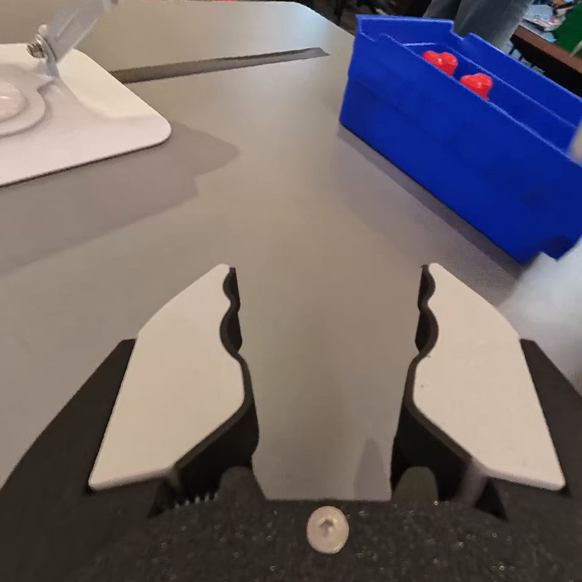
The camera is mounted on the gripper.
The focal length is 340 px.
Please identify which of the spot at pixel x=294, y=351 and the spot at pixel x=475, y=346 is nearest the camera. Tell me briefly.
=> I'd say the spot at pixel x=475, y=346.
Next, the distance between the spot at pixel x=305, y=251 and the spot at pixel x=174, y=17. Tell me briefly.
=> 0.416 m
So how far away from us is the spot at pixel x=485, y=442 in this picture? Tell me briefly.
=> It's about 0.060 m away.
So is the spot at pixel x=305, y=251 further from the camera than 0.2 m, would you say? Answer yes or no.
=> yes
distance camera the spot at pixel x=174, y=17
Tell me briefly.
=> Estimated at 0.472 m.
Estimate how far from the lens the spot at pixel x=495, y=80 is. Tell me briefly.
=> Close to 0.415 m.
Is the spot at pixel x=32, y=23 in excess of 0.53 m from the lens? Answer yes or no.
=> no
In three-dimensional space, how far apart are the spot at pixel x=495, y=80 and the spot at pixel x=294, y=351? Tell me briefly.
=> roughly 0.452 m
